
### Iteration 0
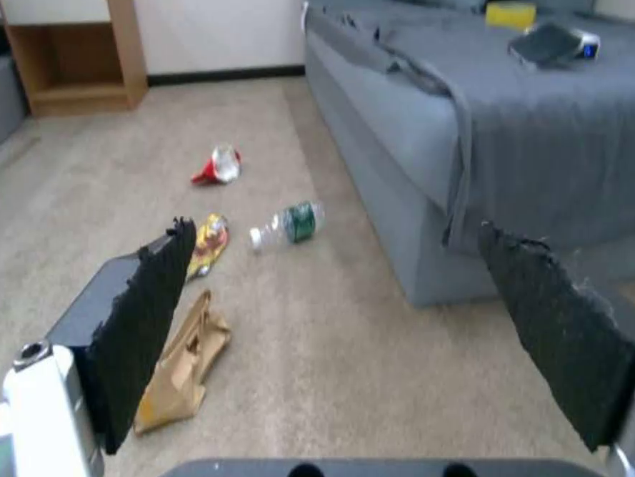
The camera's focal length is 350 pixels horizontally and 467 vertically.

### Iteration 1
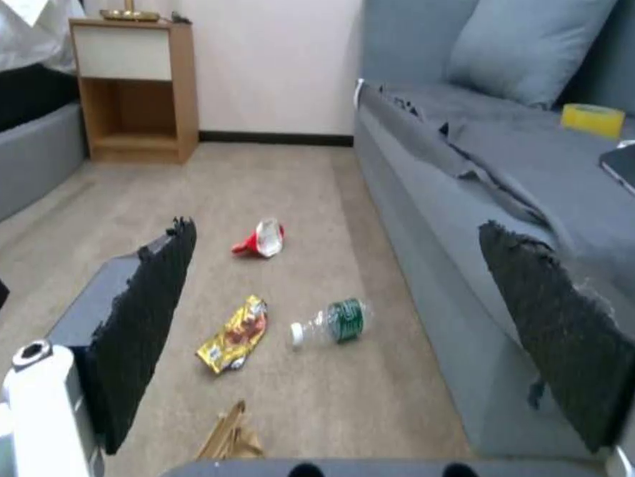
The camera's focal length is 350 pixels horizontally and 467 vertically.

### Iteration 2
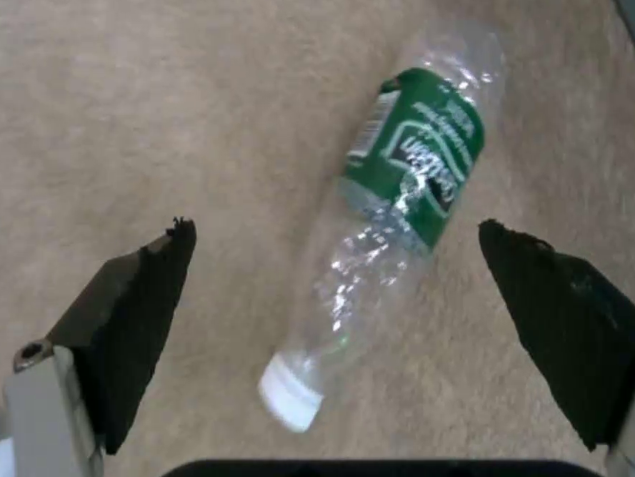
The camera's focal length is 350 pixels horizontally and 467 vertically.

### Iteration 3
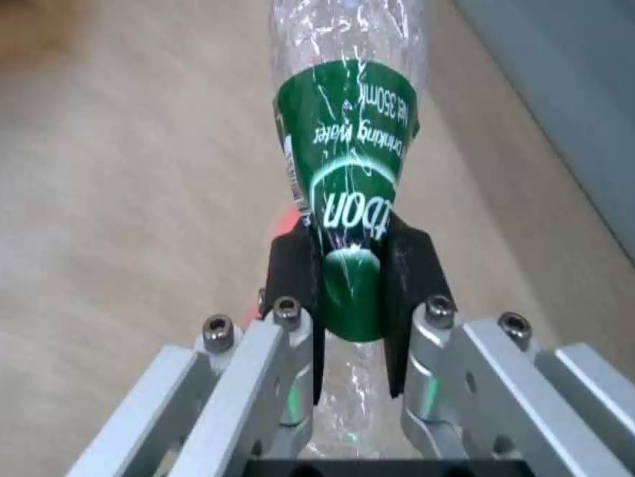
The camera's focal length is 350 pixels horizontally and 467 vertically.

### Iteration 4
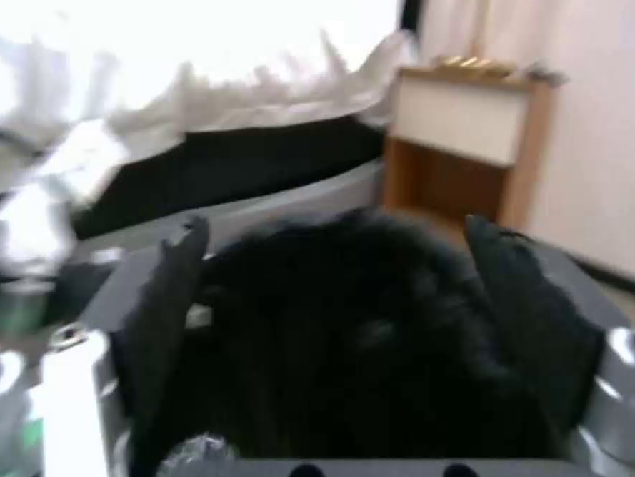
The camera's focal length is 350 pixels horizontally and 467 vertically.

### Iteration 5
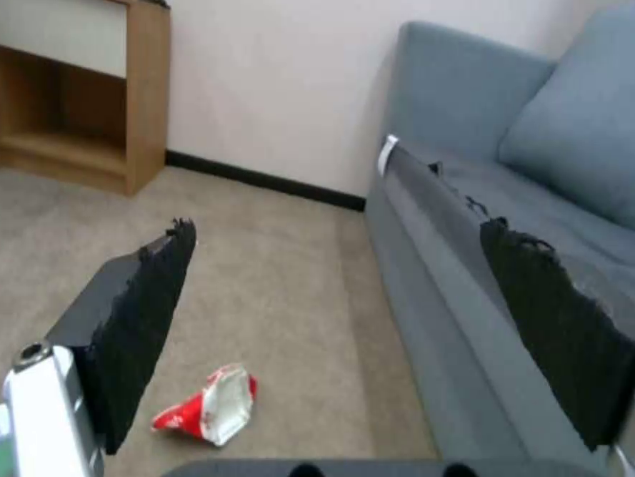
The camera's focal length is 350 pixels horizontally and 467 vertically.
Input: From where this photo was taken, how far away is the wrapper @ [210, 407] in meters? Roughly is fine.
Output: 0.51 m
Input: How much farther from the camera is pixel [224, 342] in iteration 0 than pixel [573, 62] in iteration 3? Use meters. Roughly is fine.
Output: 0.18 m
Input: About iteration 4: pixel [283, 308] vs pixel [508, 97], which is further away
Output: pixel [508, 97]
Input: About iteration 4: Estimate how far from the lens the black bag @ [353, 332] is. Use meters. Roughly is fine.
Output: 0.24 m
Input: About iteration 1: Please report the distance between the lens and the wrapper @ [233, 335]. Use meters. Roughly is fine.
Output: 0.71 m
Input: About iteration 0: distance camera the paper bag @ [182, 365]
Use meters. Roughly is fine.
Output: 0.51 m
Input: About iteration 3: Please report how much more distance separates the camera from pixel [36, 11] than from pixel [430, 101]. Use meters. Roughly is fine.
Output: 0.17 m
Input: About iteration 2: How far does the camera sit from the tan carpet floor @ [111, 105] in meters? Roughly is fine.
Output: 0.20 m
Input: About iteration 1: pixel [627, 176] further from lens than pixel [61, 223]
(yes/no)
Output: no
